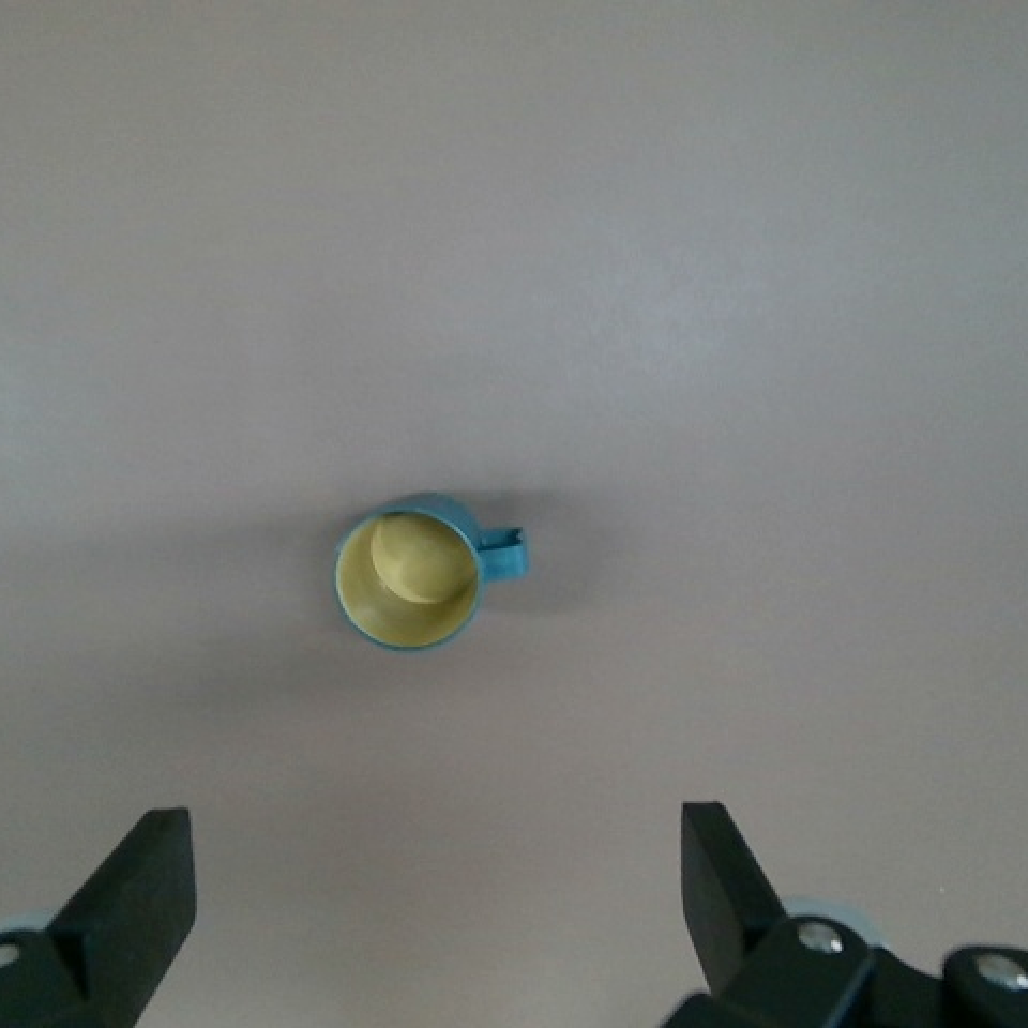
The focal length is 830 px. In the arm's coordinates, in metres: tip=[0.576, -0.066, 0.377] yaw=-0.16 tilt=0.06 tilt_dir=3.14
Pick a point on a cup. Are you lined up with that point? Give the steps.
Cup: at (418, 562)
Where the gripper would land: (501, 556)
Gap right in the picture ~ -0.057 m
Gap up in the picture ~ -0.016 m
Picture right, in the arm's axes = (cos(yaw), sin(yaw)) = (cos(-0.16), sin(-0.16)) = (0.987, -0.159)
Picture up, in the arm's axes = (-sin(yaw), cos(yaw)) = (0.159, 0.987)
Move = gap right * picture right + gap up * picture up = -0.057 * (0.987, -0.159) + (-0.016) * (0.159, 0.987) = (-0.059, -0.007) m
New position = tip + move = (0.576, -0.066) + (-0.059, -0.007) = (0.517, -0.073) m
Length of the move = sqrt((-0.059)**2 + (-0.007)**2) = 0.059 m
Lined up (within 0.02 m)? 0.059 >= 0.02, so no
